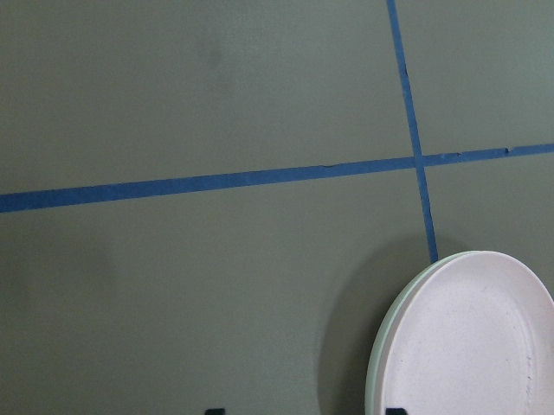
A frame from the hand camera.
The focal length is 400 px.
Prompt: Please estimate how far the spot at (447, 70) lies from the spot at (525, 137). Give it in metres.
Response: 0.123 m

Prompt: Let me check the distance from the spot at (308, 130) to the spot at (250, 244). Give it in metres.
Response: 0.099 m

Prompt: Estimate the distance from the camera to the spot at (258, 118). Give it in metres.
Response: 0.291 m

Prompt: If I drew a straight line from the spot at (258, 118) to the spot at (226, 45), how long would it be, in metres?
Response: 0.055 m

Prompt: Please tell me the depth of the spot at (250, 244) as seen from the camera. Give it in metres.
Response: 0.281 m

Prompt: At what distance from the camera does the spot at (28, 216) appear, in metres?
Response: 0.224 m

